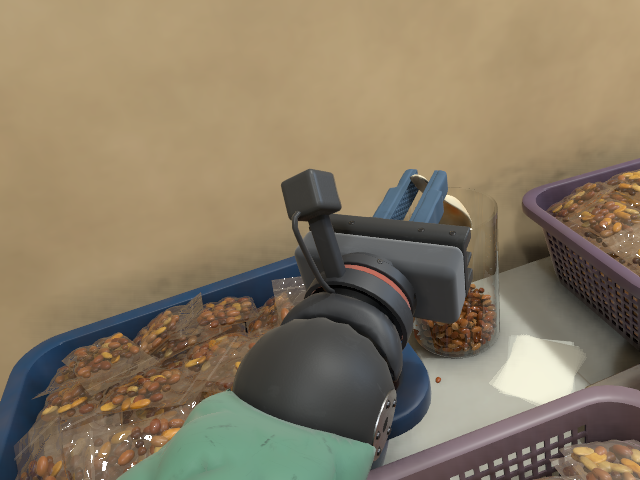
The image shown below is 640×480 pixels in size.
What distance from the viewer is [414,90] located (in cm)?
55.4

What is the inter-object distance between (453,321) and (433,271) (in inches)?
1.65

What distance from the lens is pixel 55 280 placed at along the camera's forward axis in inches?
21.34

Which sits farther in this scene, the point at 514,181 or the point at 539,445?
the point at 514,181

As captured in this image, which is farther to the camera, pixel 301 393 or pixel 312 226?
pixel 312 226

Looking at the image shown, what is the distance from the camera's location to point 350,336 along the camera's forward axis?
0.865 ft

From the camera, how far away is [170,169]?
52.2 centimetres

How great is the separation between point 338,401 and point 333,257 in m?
0.09

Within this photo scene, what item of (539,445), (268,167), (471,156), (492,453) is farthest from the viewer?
(471,156)

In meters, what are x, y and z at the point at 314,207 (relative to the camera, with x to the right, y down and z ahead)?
(-0.003, -0.017, 0.271)

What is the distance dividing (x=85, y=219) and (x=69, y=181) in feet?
0.14

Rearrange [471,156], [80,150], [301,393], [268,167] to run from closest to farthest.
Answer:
1. [301,393]
2. [80,150]
3. [268,167]
4. [471,156]

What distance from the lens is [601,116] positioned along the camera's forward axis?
63.5 centimetres

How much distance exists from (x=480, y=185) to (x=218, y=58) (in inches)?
13.81

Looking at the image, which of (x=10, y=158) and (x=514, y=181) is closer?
(x=10, y=158)

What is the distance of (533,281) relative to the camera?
65.0cm

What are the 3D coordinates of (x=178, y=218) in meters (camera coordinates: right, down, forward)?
(-0.154, -0.023, 0.548)

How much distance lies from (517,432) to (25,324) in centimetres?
50.7

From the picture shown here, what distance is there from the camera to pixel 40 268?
53.2cm

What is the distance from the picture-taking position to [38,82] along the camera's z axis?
0.46 metres

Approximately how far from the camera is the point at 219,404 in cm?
23.2

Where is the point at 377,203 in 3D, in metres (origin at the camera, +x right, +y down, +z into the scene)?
(0.069, -0.044, 0.605)

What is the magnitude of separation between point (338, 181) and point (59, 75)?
0.973ft
